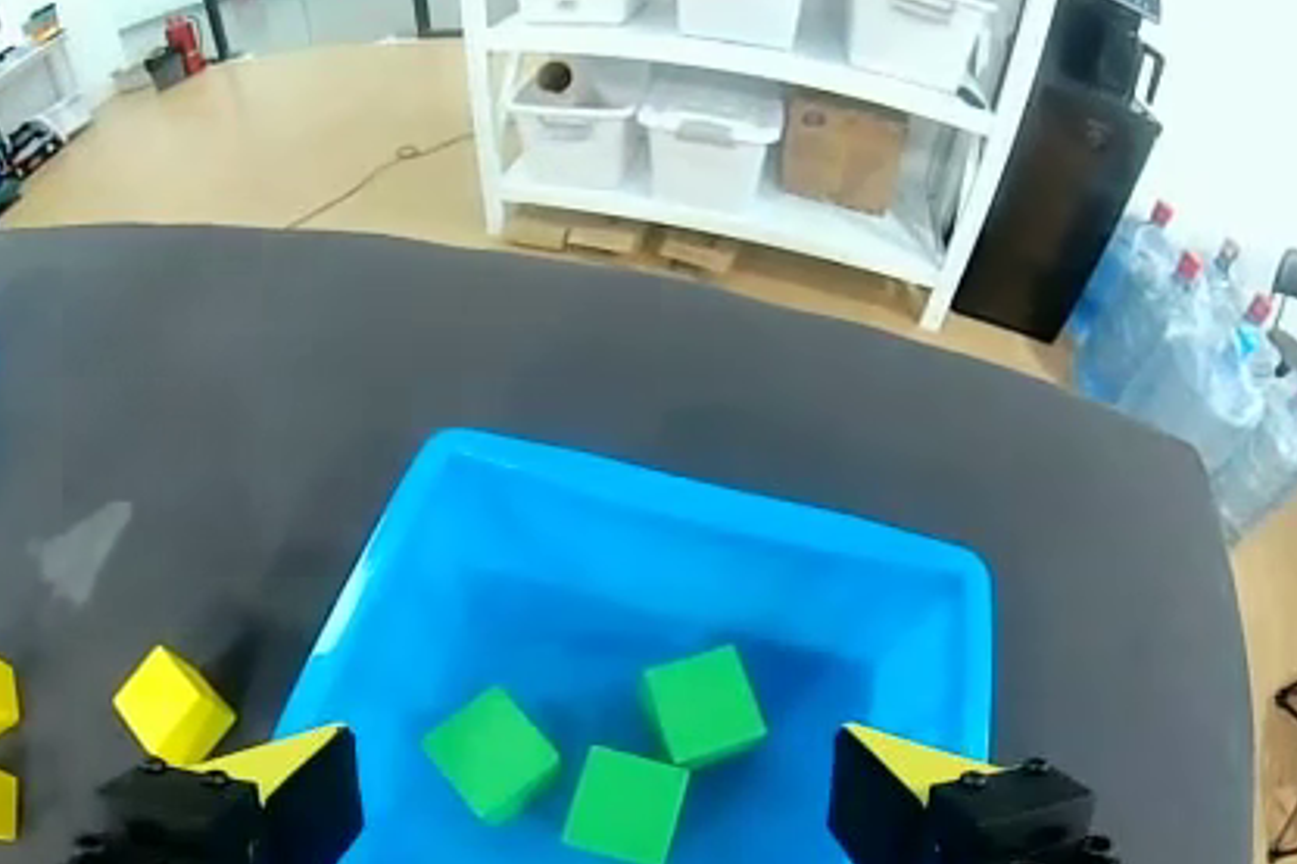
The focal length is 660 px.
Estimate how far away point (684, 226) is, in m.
1.386
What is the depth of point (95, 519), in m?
0.256
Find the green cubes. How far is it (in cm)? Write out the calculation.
Location: (699, 703)
Edges: (654, 726), (754, 688)
Size in pixels = sqrt((754 - 654)^2 + (726 - 688)^2) = 107 px
Physical size ≈ 3.1 cm
Distance = focal length * physical size / size in pixels = 660 * 3.1 / 107 = 19.1 cm
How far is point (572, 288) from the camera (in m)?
0.336
